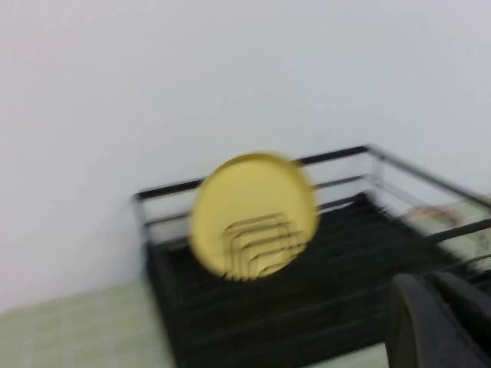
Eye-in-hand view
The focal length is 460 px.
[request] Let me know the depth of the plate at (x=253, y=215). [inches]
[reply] 27.3 in.
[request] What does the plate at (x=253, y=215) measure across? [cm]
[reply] 19.6 cm.
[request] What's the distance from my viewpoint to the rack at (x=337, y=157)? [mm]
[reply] 845 mm.
